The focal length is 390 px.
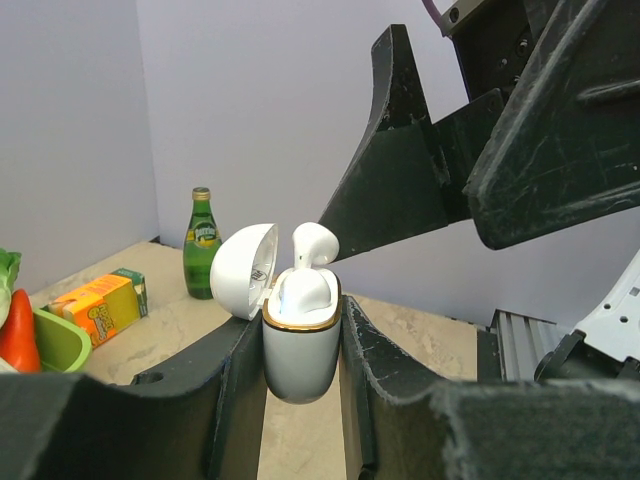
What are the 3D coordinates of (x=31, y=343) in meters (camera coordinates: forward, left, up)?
(0.423, 0.323, -0.110)

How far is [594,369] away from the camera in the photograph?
1.169ft

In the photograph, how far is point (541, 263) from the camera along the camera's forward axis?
636 mm

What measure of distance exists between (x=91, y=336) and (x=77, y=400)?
1.887ft

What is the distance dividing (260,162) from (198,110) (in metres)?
0.158

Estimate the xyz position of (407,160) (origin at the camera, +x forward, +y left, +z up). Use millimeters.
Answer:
(174, -36, 37)

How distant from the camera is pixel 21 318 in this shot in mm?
436

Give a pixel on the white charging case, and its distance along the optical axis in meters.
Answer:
(299, 345), 0.101 meters

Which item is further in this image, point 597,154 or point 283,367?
point 283,367

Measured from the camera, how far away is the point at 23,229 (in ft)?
1.960

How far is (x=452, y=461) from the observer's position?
0.030 meters

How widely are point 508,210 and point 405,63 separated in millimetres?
135

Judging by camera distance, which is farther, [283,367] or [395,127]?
[395,127]

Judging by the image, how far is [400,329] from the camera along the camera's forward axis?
63.1 cm

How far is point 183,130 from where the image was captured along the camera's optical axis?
30.47 inches

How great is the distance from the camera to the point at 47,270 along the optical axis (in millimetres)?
651

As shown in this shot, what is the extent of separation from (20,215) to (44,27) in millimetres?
279
